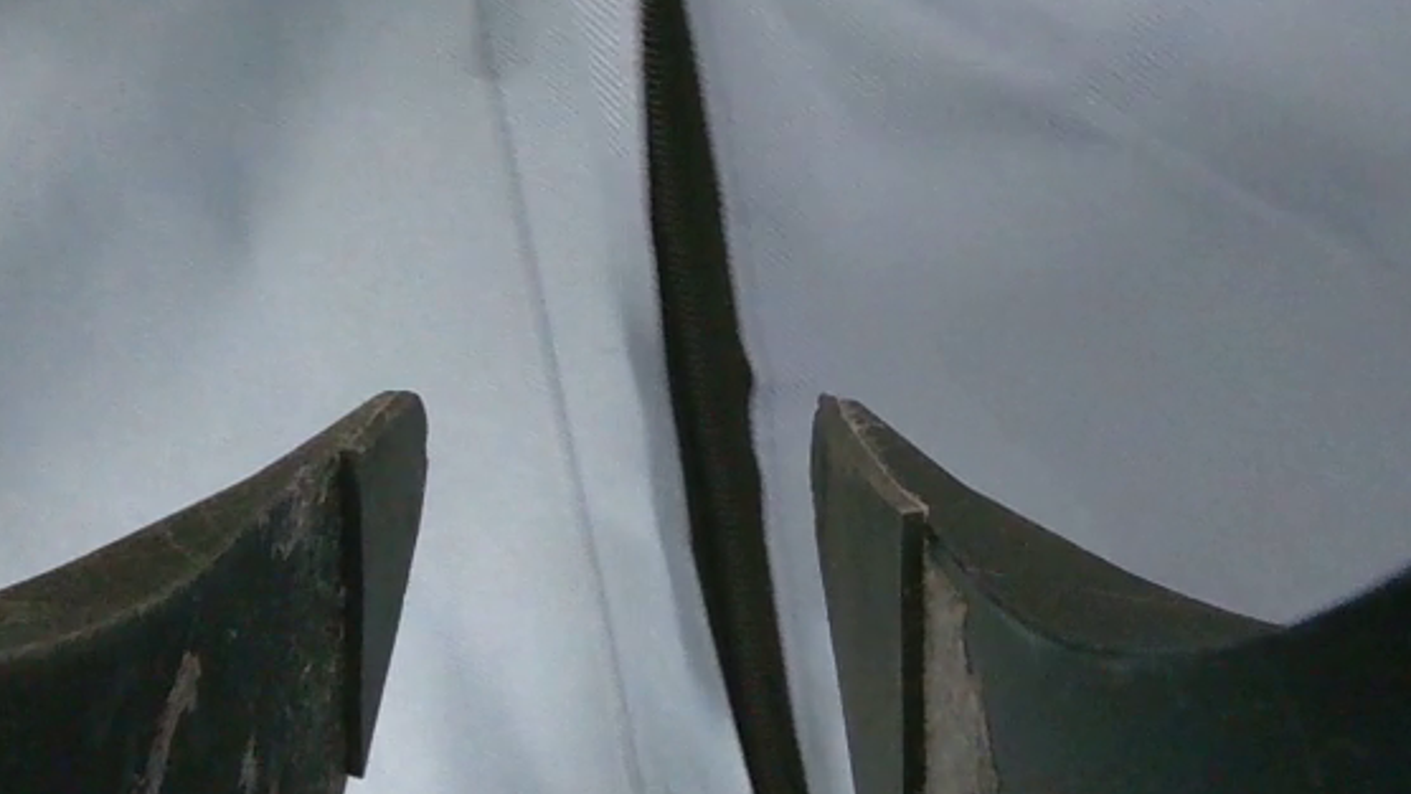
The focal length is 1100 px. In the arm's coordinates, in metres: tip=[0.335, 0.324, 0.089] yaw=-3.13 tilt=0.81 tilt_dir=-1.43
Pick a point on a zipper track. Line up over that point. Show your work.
Zipper track: at (709, 366)
Spot straight below the gripper: (658, 377)
Gap right in the image ≈ 0.010 m
Gap up in the image ≈ 0.003 m
Image right, in the arm's axes = (cos(yaw), sin(yaw)) = (cos(-3.13), sin(-3.13)) = (-1.000, -0.012)
Image up, in the arm's axes = (-sin(yaw), cos(yaw)) = (0.012, -1.000)
Move = gap right * image right + gap up * image up = 0.010 * (-1.000, -0.012) + 0.003 * (0.012, -1.000) = (-0.010, -0.003) m
Target = tip + move = (0.335, 0.324) + (-0.010, -0.003) = (0.325, 0.321) m
Distance to move = sqrt((-0.010)^2 + (-0.003)^2) = 0.010 m
Lined up before moving (within 0.02 m)? 0.010 < 0.02, so yes
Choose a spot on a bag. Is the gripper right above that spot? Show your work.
Bag: at (1031, 59)
Spot straight below the gripper: (658, 377)
Gap right in the image ≈ 0.061 m
Gap up in the image ≈ 0.052 m
Image right, in the arm's axes = (cos(yaw), sin(yaw)) = (cos(-3.13), sin(-3.13)) = (-1.000, -0.012)
Image up, in the arm's axes = (-sin(yaw), cos(yaw)) = (0.012, -1.000)
Move = gap right * image right + gap up * image up = 0.061 * (-1.000, -0.012) + 0.052 * (0.012, -1.000) = (-0.060, -0.053) m
Target = tip + move = (0.335, 0.324) + (-0.060, -0.053) = (0.275, 0.271) m
Distance to move = sqrt((-0.060)^2 + (-0.053)^2) = 0.080 m
Lined up (within 0.02 m)? 0.080 >= 0.02, so no
